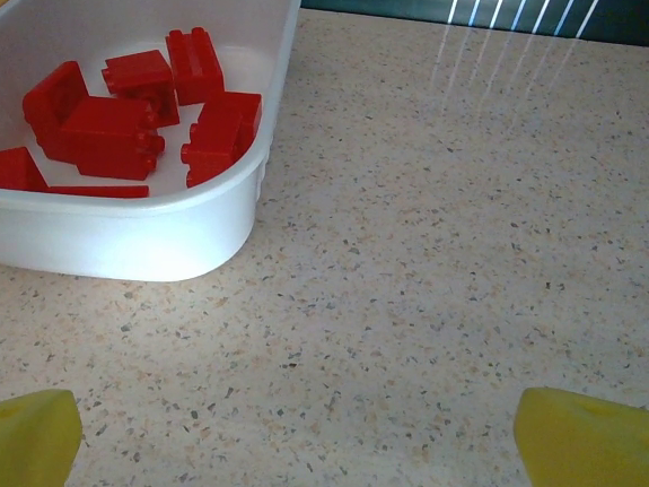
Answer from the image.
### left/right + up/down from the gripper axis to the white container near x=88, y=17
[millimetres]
The gripper should go 144 millimetres to the left and 81 millimetres up.

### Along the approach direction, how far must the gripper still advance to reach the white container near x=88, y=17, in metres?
Approx. 0.278 metres.

